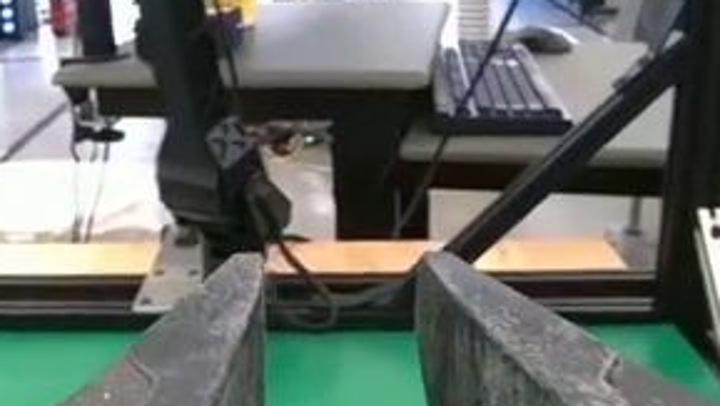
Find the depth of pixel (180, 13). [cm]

55.8 cm

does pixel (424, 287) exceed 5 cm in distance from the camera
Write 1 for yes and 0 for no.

1

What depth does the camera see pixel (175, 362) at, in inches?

2.9 in

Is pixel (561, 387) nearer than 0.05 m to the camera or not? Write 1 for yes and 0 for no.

0

